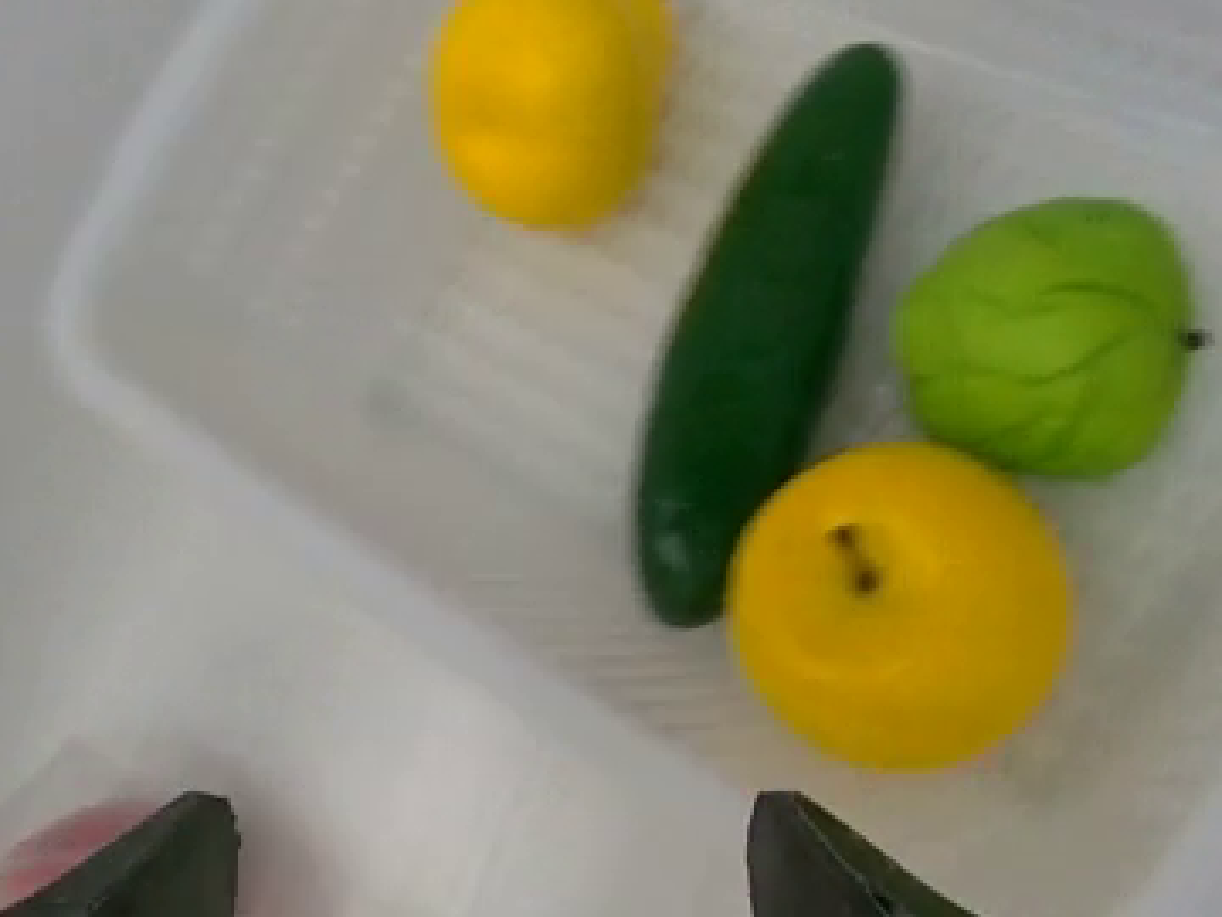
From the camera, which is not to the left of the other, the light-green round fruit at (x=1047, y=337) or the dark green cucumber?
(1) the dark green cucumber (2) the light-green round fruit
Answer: 2
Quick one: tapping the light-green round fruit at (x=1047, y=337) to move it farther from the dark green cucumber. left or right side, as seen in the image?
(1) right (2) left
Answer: 2
